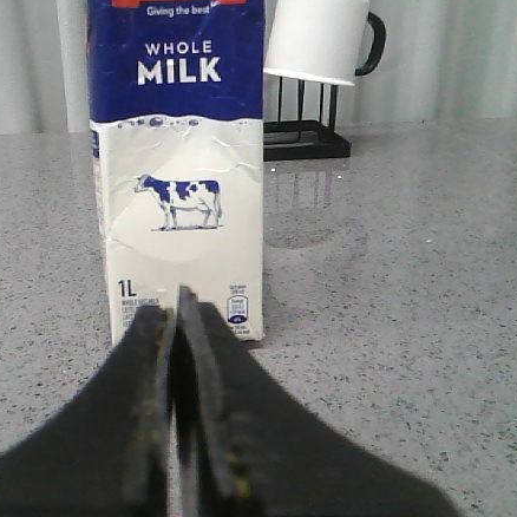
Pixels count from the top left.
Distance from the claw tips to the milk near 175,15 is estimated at 0.167m.
